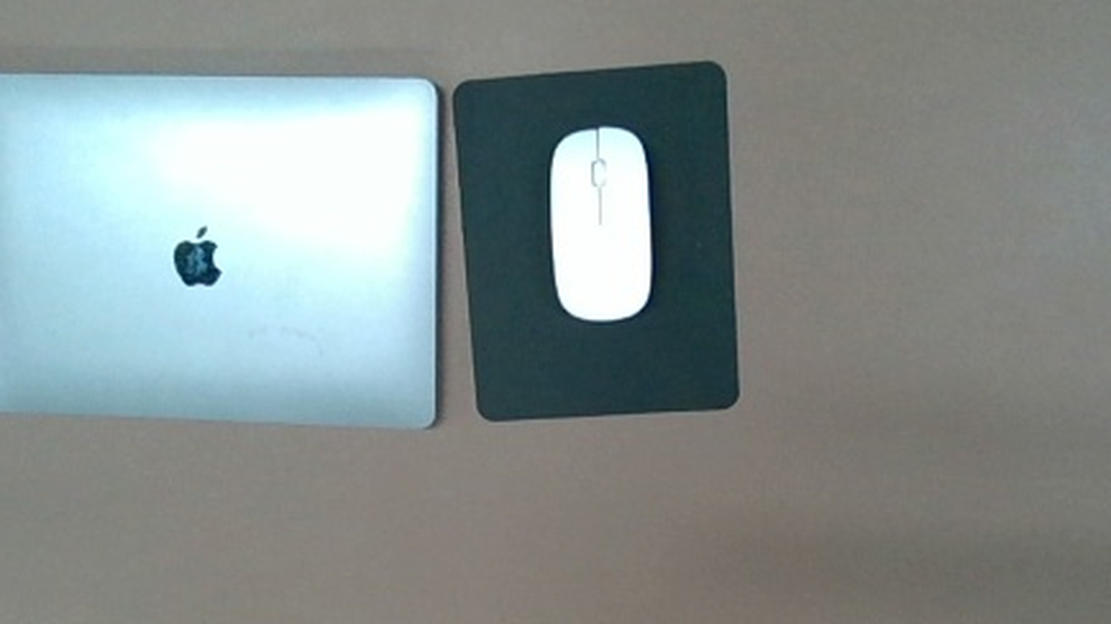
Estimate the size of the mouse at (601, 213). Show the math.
Real size ≈ 11.5 cm
Opposite edges: (601, 126), (601, 320)
Apparent size = 320 − 126 = 194 px
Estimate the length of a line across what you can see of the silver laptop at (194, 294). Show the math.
Real size ≈ 21.1 cm
Opposite edges: (192, 417), (198, 77)
Apparent size = √((198 − 192)² + (417 − 77)²) = 340 px
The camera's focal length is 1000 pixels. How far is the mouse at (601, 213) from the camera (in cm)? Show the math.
Distance = focal length × real size ÷ apparent size = 1000 × 11.5 ÷ 194 = 59.3 cm
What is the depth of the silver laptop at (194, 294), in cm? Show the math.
Distance = focal length × real size ÷ apparent size = 1000 × 21.1 ÷ 340 = 62.1 cm
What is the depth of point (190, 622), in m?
0.666
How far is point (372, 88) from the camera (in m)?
0.593
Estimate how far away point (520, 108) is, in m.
0.598
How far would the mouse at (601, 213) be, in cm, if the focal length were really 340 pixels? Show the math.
Distance = focal length × real size ÷ apparent size = 340 × 11.5 ÷ 194 = 20.2 cm
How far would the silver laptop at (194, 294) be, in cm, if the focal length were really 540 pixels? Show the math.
Distance = focal length × real size ÷ apparent size = 540 × 21.1 ÷ 340 = 33.5 cm
